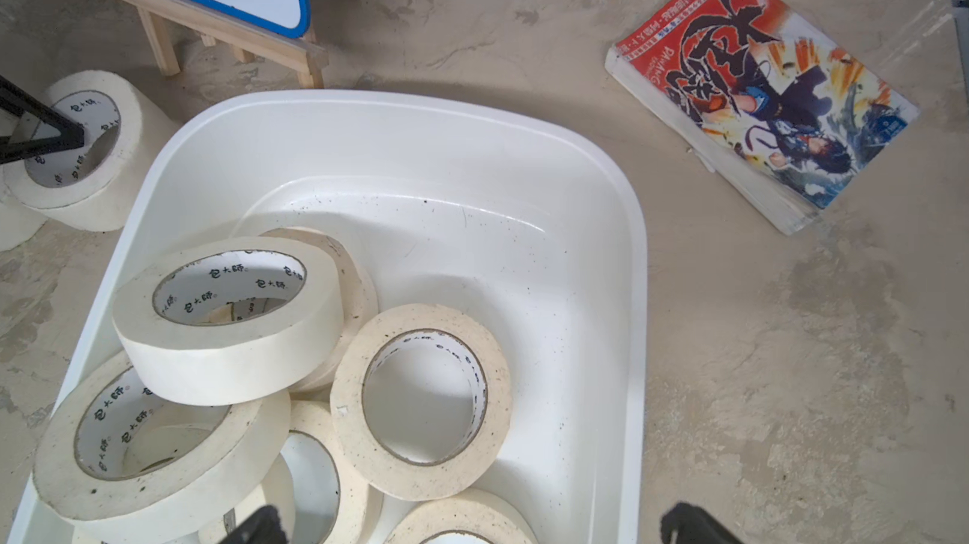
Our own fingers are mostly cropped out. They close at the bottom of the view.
Robot, is the large shallow white plastic tub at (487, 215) under 60 cm from your finger tips?
Answer:
Yes
From the wrist cam's point of view, where is the topmost roll at (78, 185) relative to the gripper's aim, horizontally and vertically in centimeters?
Answer:
31.6 cm left, 2.3 cm up
Robot self-check: advance 43 cm in gripper direction; still short of the topmost roll at (78, 185)?
Answer:
No
